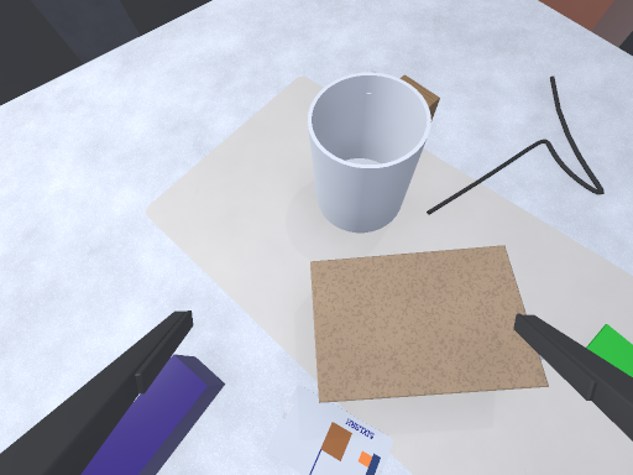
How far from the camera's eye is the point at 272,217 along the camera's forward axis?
1.100 feet

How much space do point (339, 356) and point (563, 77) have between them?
0.421 meters

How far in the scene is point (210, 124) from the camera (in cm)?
38.9

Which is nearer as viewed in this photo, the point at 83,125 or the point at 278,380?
the point at 278,380

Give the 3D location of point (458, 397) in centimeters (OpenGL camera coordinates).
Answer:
(11.4, -12.9, -26.2)

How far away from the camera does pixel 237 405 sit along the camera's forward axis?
0.271 metres

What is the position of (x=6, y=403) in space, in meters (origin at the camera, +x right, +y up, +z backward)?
(-0.269, -0.145, -0.282)

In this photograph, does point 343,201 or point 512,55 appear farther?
point 512,55

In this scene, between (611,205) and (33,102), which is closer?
(611,205)

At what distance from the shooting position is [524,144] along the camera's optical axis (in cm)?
35.1

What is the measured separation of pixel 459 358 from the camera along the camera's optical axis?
206mm

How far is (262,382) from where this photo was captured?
10.87 inches

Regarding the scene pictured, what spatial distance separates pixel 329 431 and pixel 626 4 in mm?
1520

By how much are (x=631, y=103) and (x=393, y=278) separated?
0.373m

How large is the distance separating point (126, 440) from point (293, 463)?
0.122m

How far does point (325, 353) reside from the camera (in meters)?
0.212

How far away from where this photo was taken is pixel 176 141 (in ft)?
1.253
